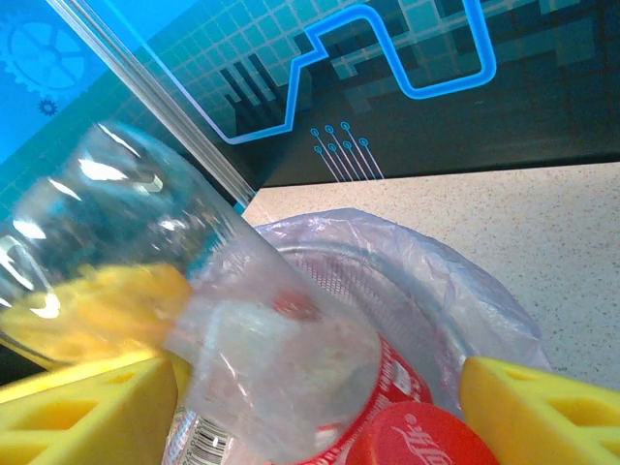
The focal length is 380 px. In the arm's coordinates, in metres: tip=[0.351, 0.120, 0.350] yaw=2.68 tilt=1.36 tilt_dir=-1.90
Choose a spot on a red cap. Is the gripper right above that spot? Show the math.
Red cap: at (412, 433)
Spot straight below the gripper: below the image
Error right in the image ≈ 0.021 m
Error up in the image ≈ -0.018 m, ignoring height (the point only appears above the landing spot because of the viewpoint)
Image right, in the arm's axes = (cos(yaw), sin(yaw)) = (cos(2.68), sin(2.68)) = (-0.895, 0.445)
Image up, in the arm's axes = (-sin(yaw), cos(yaw)) = (-0.445, -0.895)
Move = error right × image right + error up × image up = 0.021 × (-0.895, 0.445) + (-0.018) × (-0.445, -0.895) = (-0.011, 0.025) m
New position = tip + move = (0.351, 0.120) + (-0.011, 0.025) = (0.340, 0.145) m
Distance to move = √((-0.011)² + 0.025²) = 0.027 m
Lined up (within 0.02 m)? 0.027 ≥ 0.02, so no
